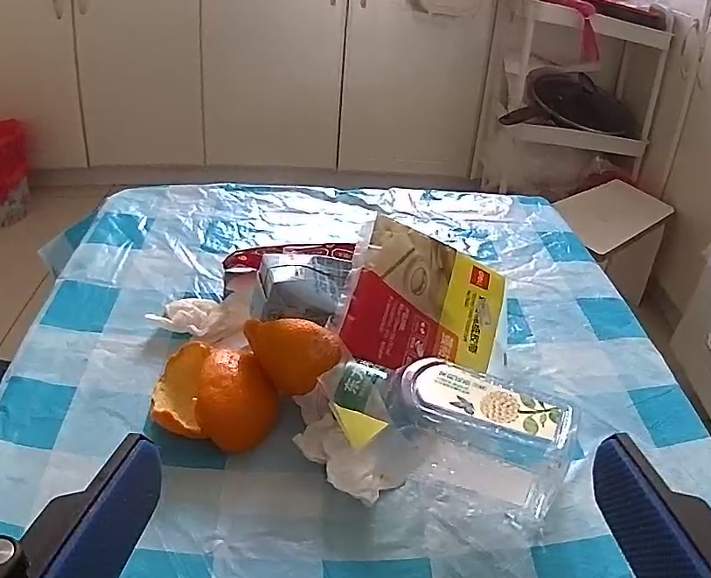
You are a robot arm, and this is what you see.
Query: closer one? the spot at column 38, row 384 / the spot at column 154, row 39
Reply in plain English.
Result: Out of the spot at column 38, row 384 and the spot at column 154, row 39, closest to the camera is the spot at column 38, row 384.
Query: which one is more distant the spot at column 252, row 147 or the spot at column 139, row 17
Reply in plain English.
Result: Ranking the spot at column 252, row 147 and the spot at column 139, row 17 by depth, the farther comes out as the spot at column 252, row 147.
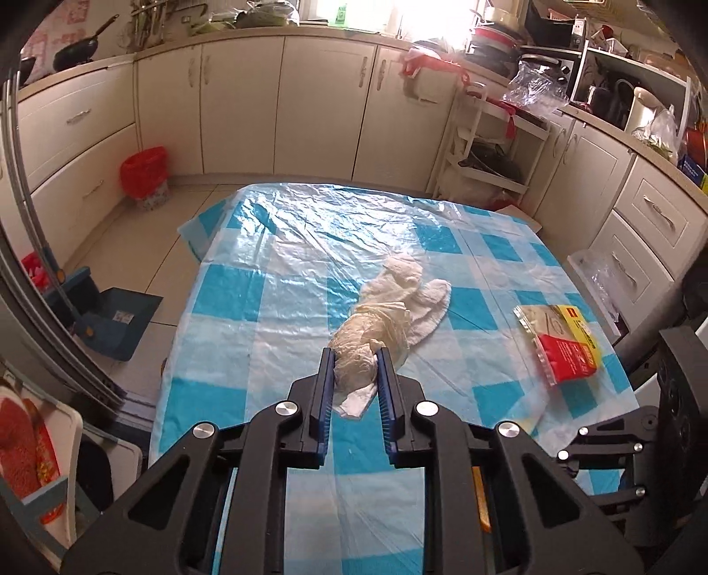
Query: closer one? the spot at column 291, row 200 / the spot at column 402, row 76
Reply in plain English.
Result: Out of the spot at column 291, row 200 and the spot at column 402, row 76, closest to the camera is the spot at column 291, row 200.
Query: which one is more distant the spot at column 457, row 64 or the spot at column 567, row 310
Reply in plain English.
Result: Ranking the spot at column 457, row 64 and the spot at column 567, row 310 by depth, the farther comes out as the spot at column 457, row 64.
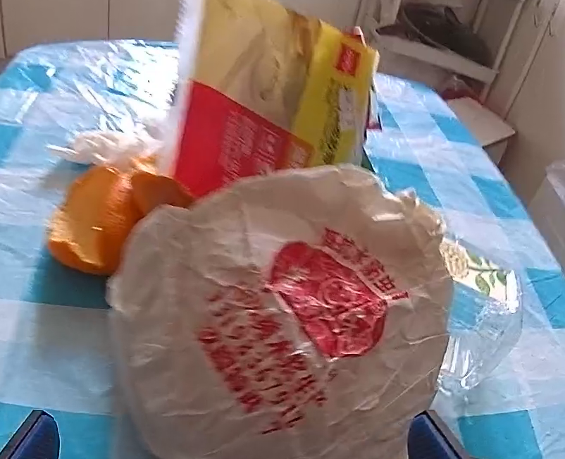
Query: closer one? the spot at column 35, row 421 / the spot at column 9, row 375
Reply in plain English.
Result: Out of the spot at column 35, row 421 and the spot at column 9, row 375, closest to the camera is the spot at column 35, row 421.
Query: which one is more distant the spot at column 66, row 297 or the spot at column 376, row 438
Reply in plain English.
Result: Ranking the spot at column 66, row 297 and the spot at column 376, row 438 by depth, the farther comes out as the spot at column 66, row 297.
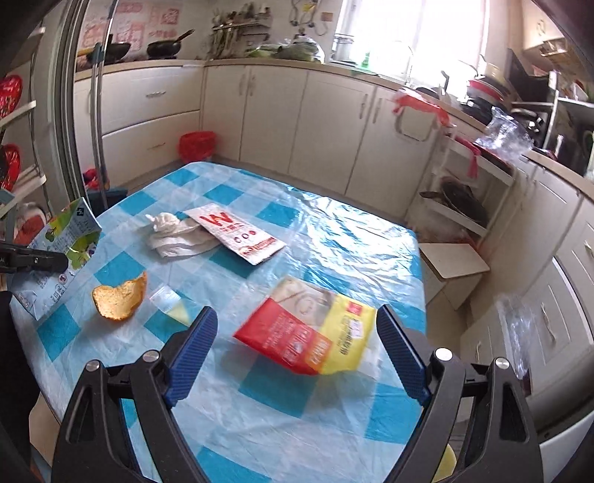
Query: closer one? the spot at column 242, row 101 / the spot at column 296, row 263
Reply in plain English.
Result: Out of the spot at column 242, row 101 and the spot at column 296, row 263, closest to the camera is the spot at column 296, row 263.
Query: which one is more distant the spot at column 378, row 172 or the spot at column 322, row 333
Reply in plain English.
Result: Ranking the spot at column 378, row 172 and the spot at column 322, row 333 by depth, the farther comes out as the spot at column 378, row 172.
